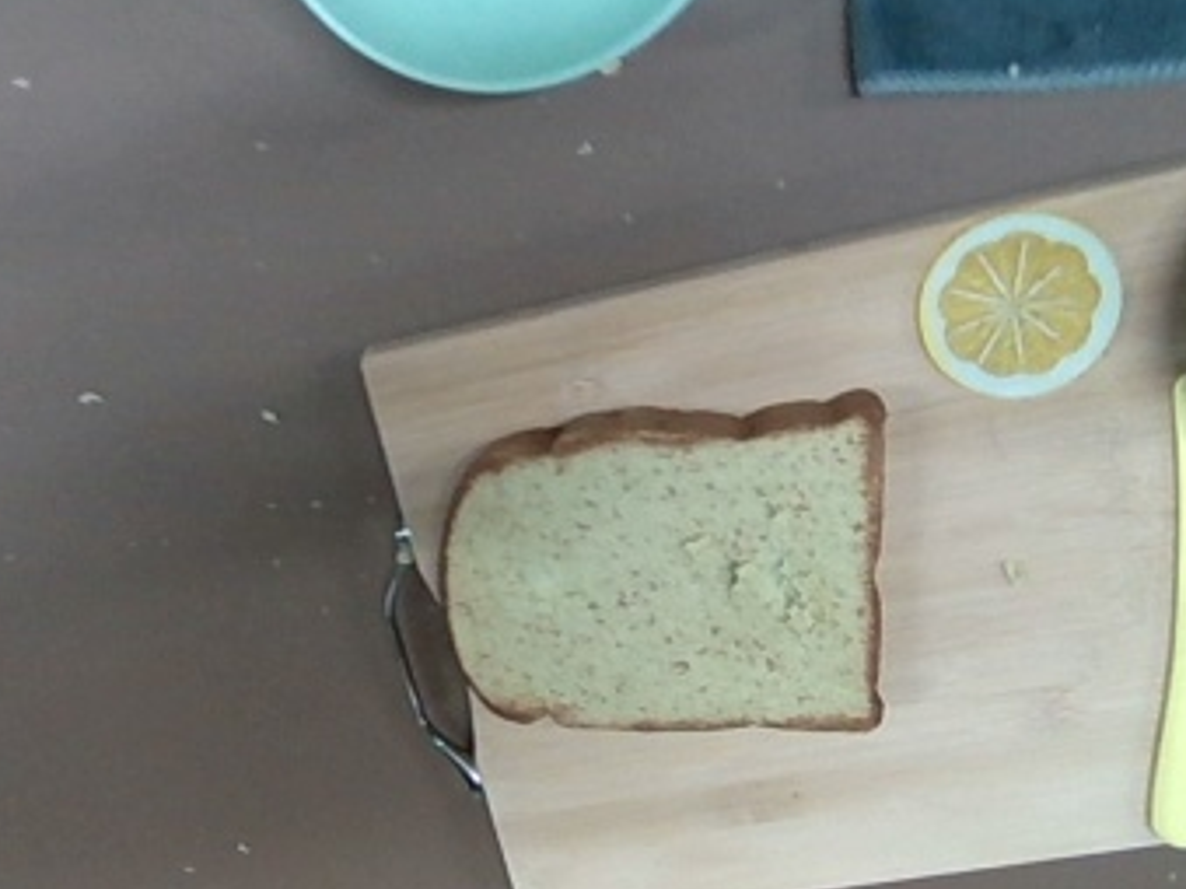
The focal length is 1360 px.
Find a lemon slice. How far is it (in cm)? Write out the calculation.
Location: (1026, 295)
Endpoints: (921, 304), (1121, 304)
Span in pixels = 1121 − 921 = 200 px
Real span ≈ 5.9 cm
Depth = focal length × real span ÷ span in pixels = 1360 × 5.9 ÷ 200 = 40.1 cm
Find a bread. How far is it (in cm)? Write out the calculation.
Location: (652, 568)
Endpoints: (442, 561), (876, 561)
Span in pixels = 876 − 442 = 434 px
Real span ≈ 14.0 cm
Depth = focal length × real span ÷ span in pixels = 1360 × 14.0 ÷ 434 = 43.9 cm
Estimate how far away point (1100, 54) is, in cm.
39.0
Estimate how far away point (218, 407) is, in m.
0.472
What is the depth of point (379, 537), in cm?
48.3
